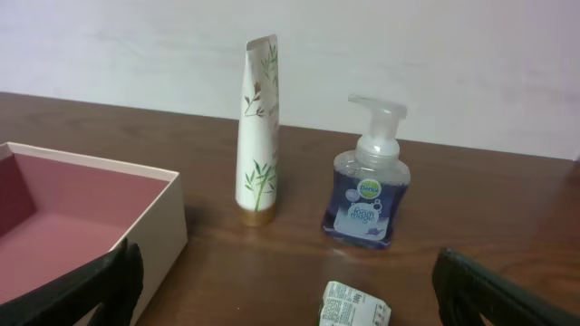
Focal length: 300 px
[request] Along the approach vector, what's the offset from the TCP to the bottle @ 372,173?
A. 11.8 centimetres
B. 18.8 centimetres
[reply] B
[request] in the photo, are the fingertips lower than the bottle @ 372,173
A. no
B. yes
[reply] B
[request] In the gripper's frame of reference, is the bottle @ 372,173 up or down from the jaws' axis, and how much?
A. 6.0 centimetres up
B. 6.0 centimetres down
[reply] B
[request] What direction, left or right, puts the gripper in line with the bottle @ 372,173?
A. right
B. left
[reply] A
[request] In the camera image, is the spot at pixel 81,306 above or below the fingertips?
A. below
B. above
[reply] A
